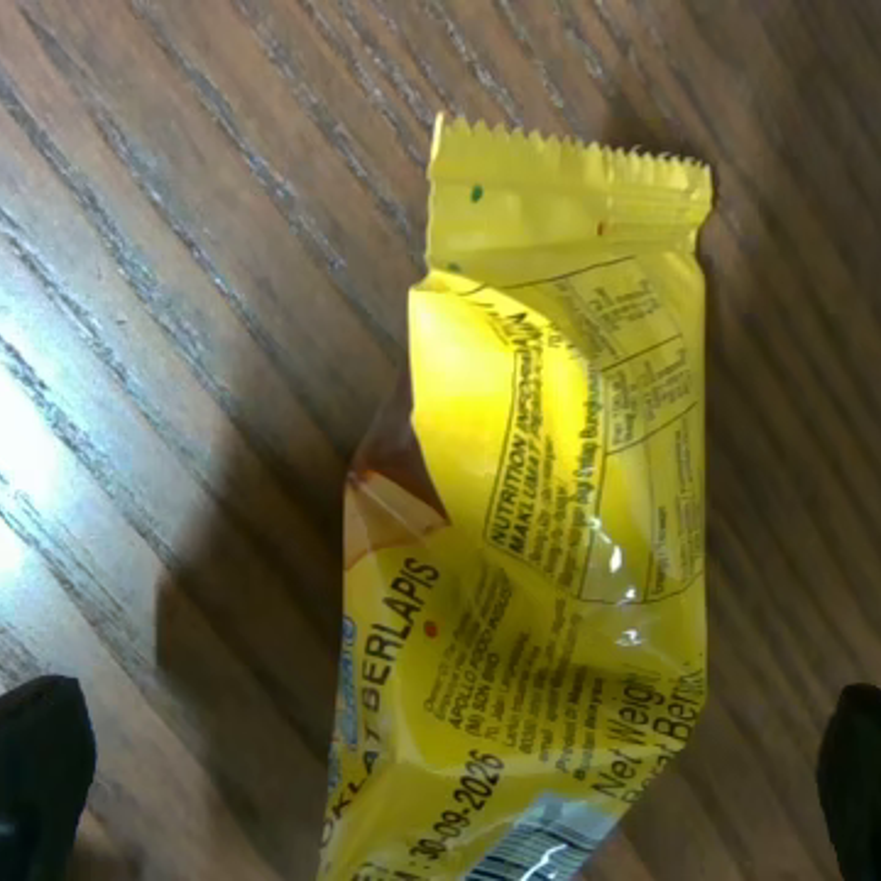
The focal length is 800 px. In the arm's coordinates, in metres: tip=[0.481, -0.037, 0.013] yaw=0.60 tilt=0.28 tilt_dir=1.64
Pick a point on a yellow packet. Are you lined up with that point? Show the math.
Yellow packet: at (524, 515)
Spot straight below the gripper: (443, 722)
Offset right in the image ≈ 0.008 m
Offset up in the image ≈ 0.027 m
Image right, in the arm's axes = (cos(yaw), sin(yaw)) = (cos(0.60), sin(0.60)) = (0.825, 0.565)
Image up, in the arm's axes = (-sin(yaw), cos(yaw)) = (-0.565, 0.825)
Move = offset right · image right + offset up · image up = 0.008 · (0.825, 0.565) + 0.027 · (-0.565, 0.825) = (-0.009, 0.027) m
Goal = tip + move = (0.481, -0.037) + (-0.009, 0.027) = (0.472, -0.010) m
Distance to move = √((-0.009)² + 0.027²) = 0.028 m
Lined up (within 0.02 m)? 0.028 ≥ 0.02, so no
